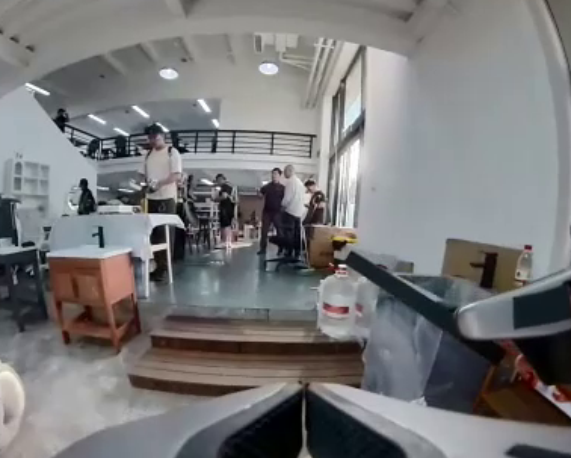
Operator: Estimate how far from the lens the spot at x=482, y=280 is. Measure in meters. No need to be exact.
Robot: Somewhere near 0.85 m.
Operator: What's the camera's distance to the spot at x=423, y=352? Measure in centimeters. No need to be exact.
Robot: That's 65 cm.
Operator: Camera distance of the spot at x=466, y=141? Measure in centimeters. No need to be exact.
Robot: Approximately 118 cm.
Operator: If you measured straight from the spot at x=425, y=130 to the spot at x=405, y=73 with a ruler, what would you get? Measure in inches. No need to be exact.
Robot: Close to 31 in.
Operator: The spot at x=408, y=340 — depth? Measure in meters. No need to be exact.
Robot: 0.76 m or so.
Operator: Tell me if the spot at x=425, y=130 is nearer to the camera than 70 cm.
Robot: No
